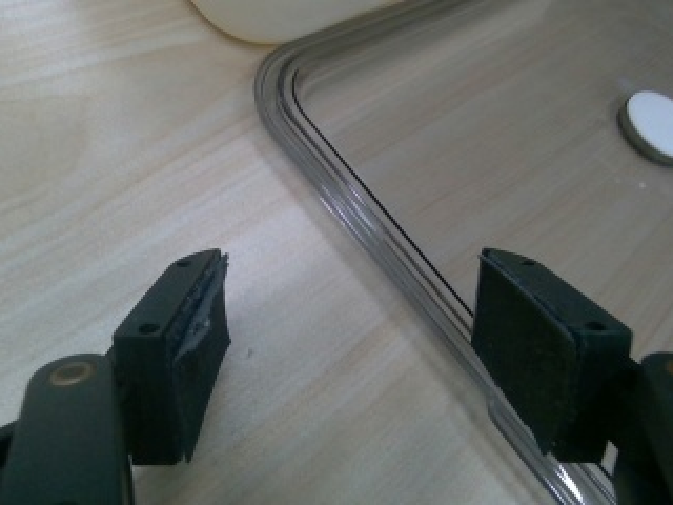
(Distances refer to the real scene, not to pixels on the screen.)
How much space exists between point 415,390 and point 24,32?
16.4 centimetres

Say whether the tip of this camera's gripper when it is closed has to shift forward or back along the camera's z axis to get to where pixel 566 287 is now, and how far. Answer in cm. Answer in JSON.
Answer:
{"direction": "back", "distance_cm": 3.1}

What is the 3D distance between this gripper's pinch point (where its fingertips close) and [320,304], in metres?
0.02

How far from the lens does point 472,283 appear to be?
149 millimetres

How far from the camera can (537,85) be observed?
19.9 cm

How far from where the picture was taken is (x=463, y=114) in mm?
179

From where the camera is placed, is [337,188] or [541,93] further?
[541,93]

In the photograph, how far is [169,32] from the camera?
155 mm

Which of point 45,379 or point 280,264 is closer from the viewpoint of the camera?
point 45,379

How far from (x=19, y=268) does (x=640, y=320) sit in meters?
0.19

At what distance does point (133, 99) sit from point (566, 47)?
192 mm

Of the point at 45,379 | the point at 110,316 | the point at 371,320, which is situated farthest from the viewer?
the point at 371,320

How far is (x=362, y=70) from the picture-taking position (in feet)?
0.57

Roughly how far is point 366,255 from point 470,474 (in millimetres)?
67

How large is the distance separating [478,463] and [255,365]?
66 mm

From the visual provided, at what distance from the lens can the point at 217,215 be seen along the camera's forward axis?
13.3 centimetres

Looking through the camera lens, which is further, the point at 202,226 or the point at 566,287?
the point at 202,226

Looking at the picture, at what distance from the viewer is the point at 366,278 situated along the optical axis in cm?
13.9

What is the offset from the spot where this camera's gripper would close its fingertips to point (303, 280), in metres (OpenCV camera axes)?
(-0.012, 0.001, 0.019)

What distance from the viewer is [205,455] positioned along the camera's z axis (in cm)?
10.7

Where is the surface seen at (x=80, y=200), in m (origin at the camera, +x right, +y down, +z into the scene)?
(-0.072, -0.014, 0.123)

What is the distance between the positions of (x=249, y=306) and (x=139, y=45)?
98mm

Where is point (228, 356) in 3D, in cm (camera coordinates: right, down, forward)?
(-2.9, 2.7, 11.8)

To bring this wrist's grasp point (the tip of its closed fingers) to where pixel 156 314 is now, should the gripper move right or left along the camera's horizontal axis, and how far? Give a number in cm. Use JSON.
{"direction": "left", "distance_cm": 3.1}

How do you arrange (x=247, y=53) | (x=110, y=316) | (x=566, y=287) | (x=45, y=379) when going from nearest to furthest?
(x=45, y=379)
(x=566, y=287)
(x=110, y=316)
(x=247, y=53)

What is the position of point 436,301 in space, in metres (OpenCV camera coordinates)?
(0.030, 0.015, 0.142)

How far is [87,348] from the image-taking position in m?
0.11
